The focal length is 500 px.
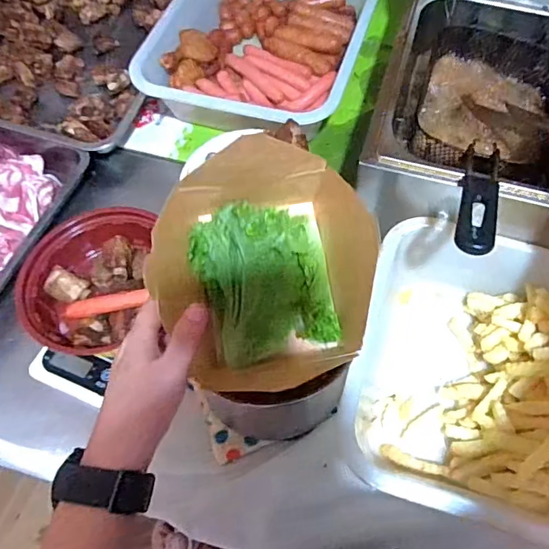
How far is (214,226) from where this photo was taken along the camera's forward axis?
49.5cm

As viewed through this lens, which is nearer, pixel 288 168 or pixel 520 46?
pixel 288 168

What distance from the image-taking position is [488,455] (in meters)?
0.488

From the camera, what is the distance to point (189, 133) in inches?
30.04

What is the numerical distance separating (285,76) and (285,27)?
96 millimetres

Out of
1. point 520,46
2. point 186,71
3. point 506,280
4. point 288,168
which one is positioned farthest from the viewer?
point 186,71

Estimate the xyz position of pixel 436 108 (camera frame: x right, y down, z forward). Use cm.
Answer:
(22.5, -23.0, 66.5)

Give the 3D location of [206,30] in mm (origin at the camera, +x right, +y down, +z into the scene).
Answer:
(-110, -401, 821)

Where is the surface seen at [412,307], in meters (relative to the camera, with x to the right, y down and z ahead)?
(0.175, 0.041, 0.618)

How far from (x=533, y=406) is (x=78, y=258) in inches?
20.91

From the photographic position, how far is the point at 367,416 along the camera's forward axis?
1.797 ft

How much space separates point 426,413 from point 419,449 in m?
0.040

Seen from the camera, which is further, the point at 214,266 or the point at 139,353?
the point at 214,266

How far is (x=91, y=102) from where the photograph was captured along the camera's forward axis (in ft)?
2.508

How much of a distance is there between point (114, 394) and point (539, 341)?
1.377ft

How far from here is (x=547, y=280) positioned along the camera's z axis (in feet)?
2.442

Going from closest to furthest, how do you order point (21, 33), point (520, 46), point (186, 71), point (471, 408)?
point (471, 408), point (520, 46), point (186, 71), point (21, 33)

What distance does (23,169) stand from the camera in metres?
0.694

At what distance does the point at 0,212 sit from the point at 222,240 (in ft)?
1.088

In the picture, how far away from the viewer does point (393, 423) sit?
54.7 cm

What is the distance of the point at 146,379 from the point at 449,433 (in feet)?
1.128

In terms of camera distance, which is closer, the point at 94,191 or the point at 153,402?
the point at 153,402

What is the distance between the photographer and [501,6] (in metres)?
0.642
